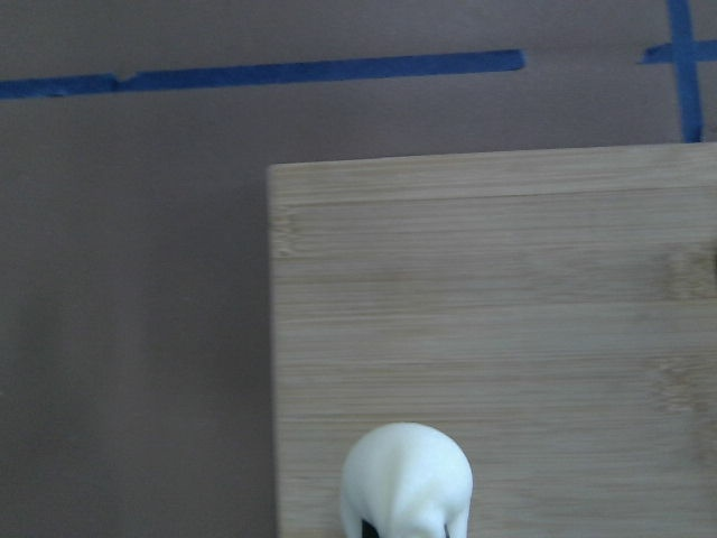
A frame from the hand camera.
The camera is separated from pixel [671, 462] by 20.5 cm.
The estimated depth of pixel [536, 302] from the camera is 21.8 cm.
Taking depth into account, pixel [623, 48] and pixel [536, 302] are 12.8 cm apart.
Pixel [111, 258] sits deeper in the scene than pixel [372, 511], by 10.1 cm.
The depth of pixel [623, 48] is 24.0 cm.
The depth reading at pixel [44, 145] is 24.7 cm.
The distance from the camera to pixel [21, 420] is 23.2 cm.
